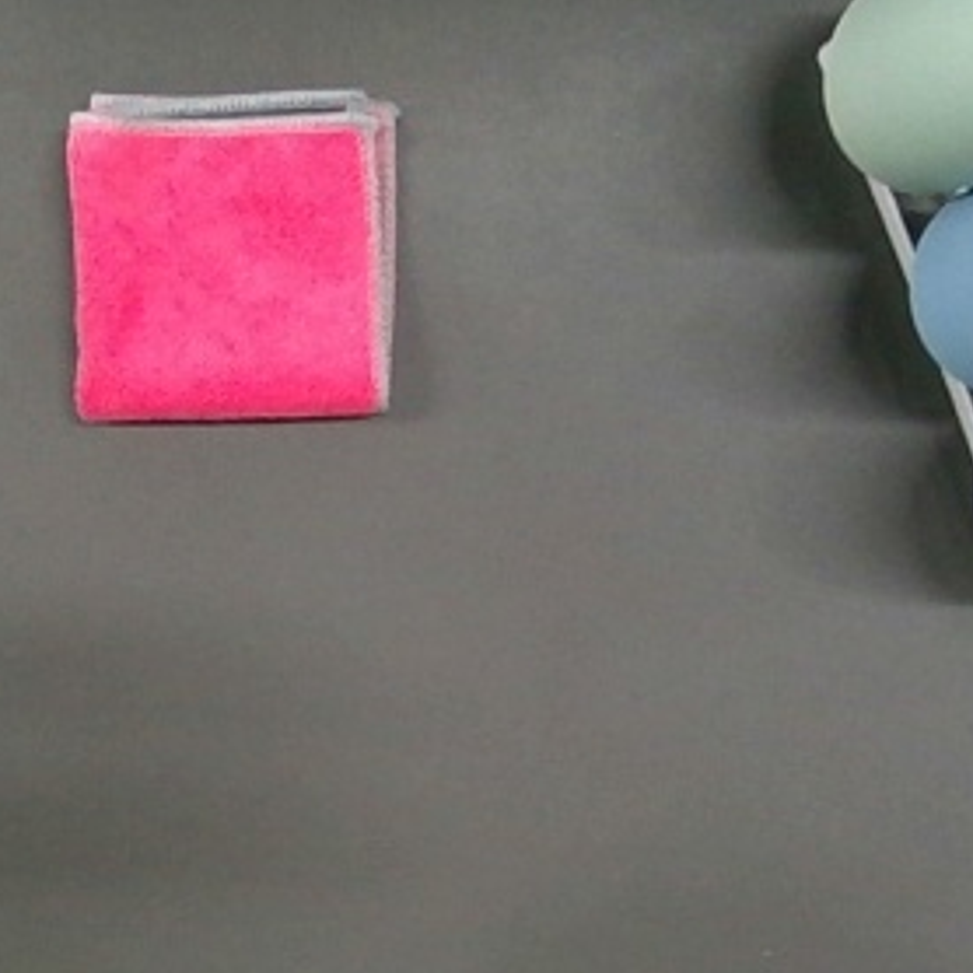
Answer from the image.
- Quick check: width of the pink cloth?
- 119 mm
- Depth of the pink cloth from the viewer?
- 508 mm
